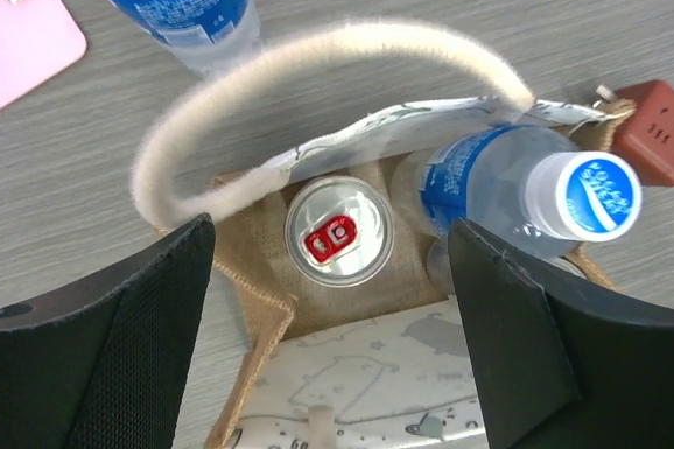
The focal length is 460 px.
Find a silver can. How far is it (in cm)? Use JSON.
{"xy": [341, 218], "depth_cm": 21.2}
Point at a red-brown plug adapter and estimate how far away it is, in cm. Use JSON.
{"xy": [662, 140], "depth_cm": 31.1}
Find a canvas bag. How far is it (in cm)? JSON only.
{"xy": [283, 306], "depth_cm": 19.2}
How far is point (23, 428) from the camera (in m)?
0.06
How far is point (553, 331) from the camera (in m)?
0.08
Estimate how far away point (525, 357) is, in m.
0.09
